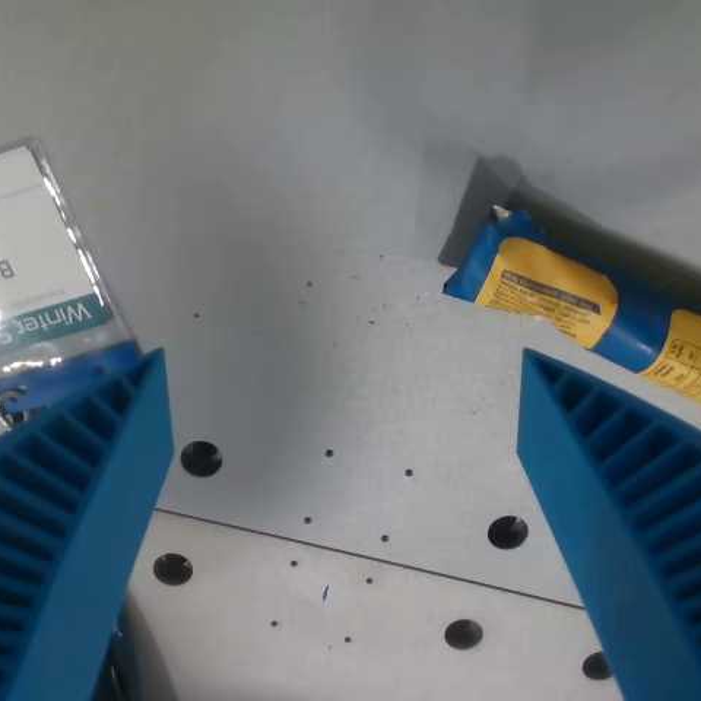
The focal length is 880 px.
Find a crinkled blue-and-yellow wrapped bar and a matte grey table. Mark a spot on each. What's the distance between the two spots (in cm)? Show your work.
Crinkled blue-and-yellow wrapped bar: at (630, 329), depth ~ 32.2 cm
Matte grey table: at (317, 219), depth ~ 33.7 cm
Difference in the image plane ~ 12.2 cm
Depth difference = 33.7 - 32.2 = 1.5 cm
Straight-line distance = sqrt(difference in the image plane**2 + depth difference**2) = sqrt(12.2**2 + 1.5**2) = 12.3 cm
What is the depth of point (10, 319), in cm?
35.3
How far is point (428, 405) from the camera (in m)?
0.373
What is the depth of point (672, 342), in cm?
32.6
